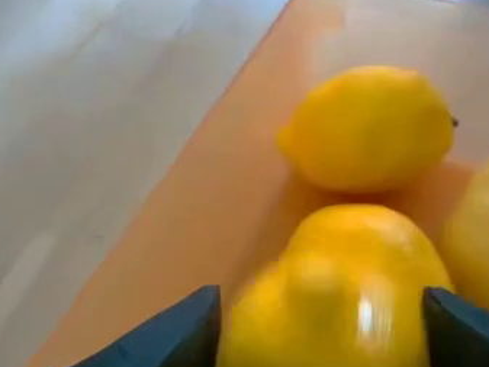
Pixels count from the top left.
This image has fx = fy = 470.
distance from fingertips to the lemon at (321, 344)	2.4 centimetres
